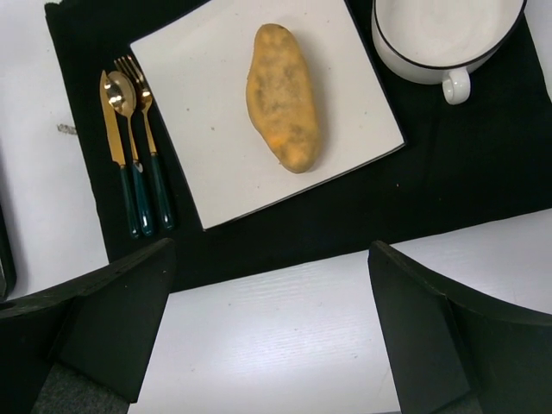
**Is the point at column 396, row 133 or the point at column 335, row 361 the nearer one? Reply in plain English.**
Pretty sure it's the point at column 396, row 133.

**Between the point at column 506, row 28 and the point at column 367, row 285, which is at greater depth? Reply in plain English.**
The point at column 367, row 285, I'd say.

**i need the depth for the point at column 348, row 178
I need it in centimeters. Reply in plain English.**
It's 31.8 cm away.

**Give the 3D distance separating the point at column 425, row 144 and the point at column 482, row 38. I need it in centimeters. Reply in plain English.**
That's roughly 9.5 cm.

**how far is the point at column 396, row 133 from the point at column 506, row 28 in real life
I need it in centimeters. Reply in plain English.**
Around 10.6 cm, point to point.

